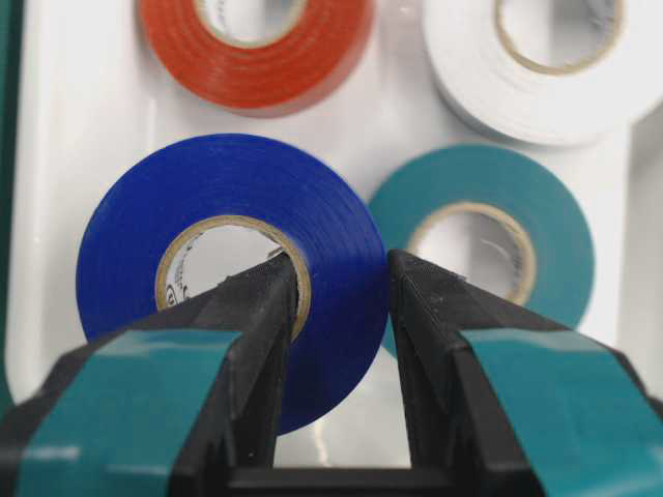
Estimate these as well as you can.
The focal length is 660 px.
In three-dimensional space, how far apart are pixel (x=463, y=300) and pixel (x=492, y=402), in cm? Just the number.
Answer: 3.9
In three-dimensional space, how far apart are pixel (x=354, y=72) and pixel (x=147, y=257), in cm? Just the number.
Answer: 10.9
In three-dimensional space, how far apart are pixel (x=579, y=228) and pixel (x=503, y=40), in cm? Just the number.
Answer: 5.8
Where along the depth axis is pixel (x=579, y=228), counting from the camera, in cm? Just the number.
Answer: 18.8
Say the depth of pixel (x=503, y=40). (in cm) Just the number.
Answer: 19.0
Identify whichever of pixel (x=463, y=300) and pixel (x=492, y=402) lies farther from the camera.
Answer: pixel (x=463, y=300)
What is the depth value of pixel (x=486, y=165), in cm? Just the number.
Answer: 19.2
